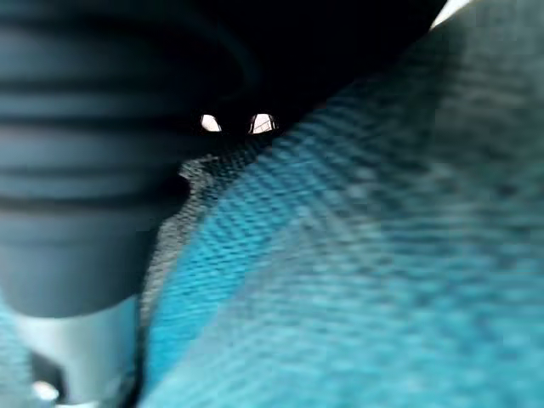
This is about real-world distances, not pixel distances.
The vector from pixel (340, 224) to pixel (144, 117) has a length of 6.4 centimeters.
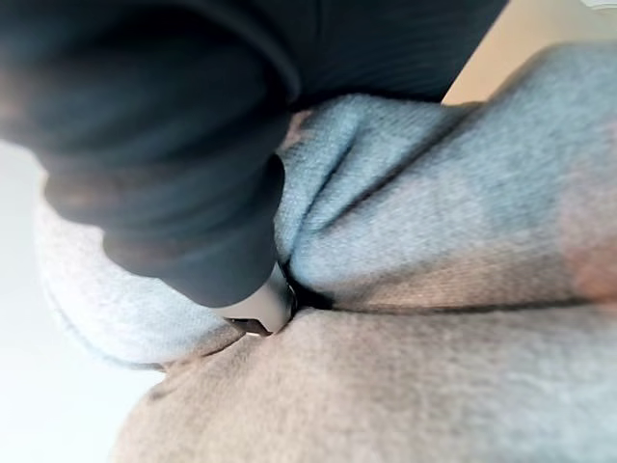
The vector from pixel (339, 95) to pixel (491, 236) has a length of 5.0 centimeters.
